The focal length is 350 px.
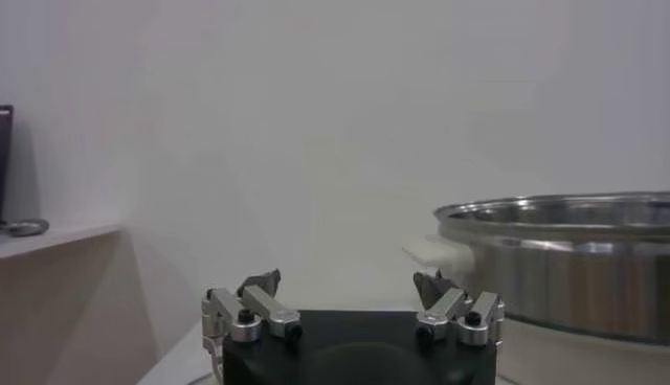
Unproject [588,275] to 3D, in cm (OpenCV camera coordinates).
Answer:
(17.0, 5.5, 22.9)

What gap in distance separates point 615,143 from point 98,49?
103.9 centimetres

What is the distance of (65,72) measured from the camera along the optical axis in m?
0.683

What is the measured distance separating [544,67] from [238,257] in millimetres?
723

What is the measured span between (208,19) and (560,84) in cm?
70.5

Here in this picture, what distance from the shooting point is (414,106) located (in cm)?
68.7

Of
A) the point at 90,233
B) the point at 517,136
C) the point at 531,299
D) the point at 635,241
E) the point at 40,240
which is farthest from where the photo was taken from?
the point at 517,136

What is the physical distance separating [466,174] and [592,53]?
331mm

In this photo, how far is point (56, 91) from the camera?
68.6 cm

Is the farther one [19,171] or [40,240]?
[19,171]

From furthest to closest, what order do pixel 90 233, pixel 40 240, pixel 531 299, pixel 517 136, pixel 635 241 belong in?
pixel 517 136 > pixel 90 233 > pixel 40 240 > pixel 531 299 > pixel 635 241

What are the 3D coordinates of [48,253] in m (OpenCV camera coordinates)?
(-0.601, 0.125, 0.711)

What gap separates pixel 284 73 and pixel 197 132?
0.211m

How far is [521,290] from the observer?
0.258 m

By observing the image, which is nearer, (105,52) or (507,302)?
(507,302)

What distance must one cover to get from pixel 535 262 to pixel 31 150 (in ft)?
2.948

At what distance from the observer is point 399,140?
2.274ft

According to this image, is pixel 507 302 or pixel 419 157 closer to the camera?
pixel 507 302

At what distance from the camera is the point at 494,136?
68.7 centimetres

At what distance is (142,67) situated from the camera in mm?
683

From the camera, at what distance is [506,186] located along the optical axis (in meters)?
0.692

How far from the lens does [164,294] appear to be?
724mm

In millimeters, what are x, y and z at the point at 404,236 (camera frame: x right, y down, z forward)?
(140, 88, 708)
